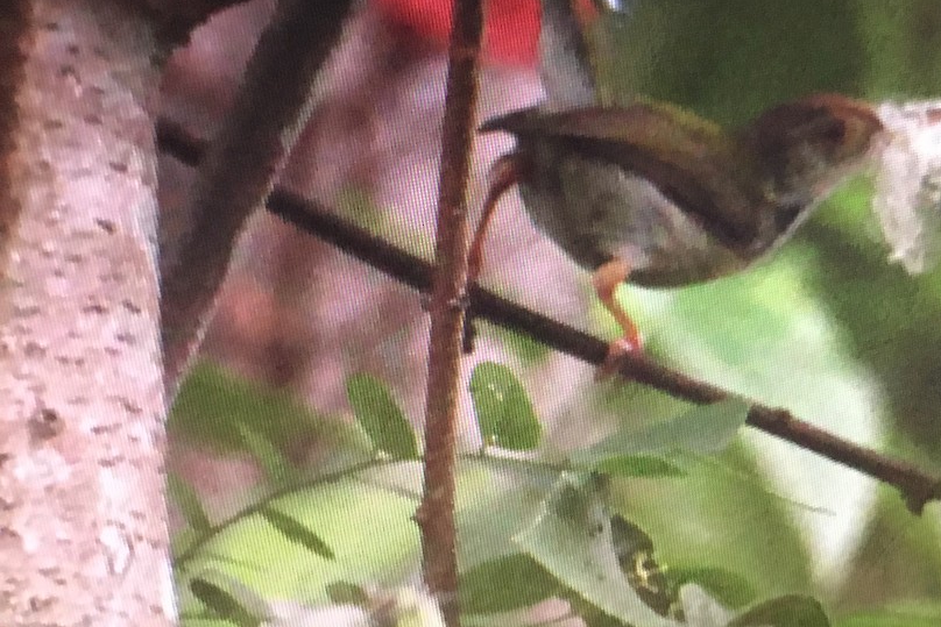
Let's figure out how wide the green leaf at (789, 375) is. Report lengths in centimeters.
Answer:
5.4cm
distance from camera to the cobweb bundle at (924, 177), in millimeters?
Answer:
388mm
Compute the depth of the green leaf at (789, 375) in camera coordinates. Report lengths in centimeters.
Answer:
38.6cm
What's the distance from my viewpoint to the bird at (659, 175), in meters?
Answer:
0.375m
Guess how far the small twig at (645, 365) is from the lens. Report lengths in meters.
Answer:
0.380m
